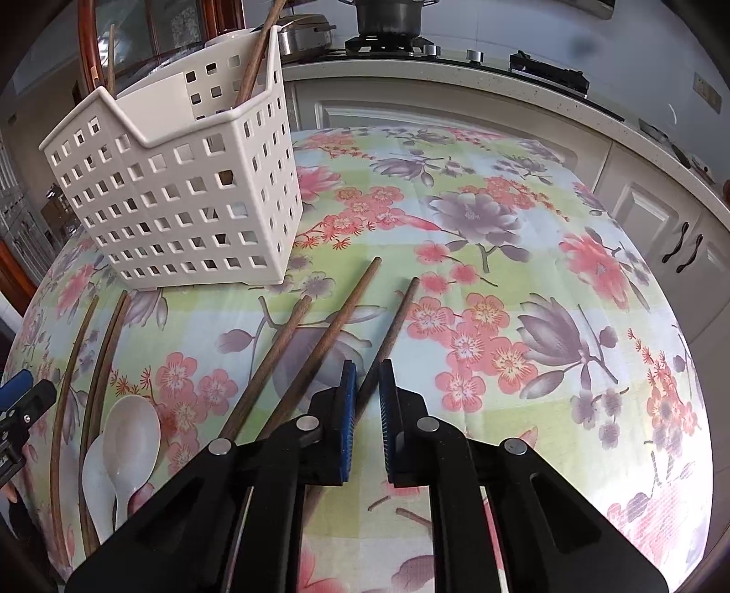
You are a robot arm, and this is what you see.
estimated depth of the stove counter at (456, 77):
38.2cm
estimated depth of the point at (292, 369):
13.7cm
estimated depth of the point at (359, 236):
19.7cm
estimated depth of the point at (156, 371):
13.4cm
estimated depth of the point at (339, 459):
6.9cm
estimated depth of the point at (213, 389):
12.9cm
depth reading for the point at (227, 231):
13.2cm
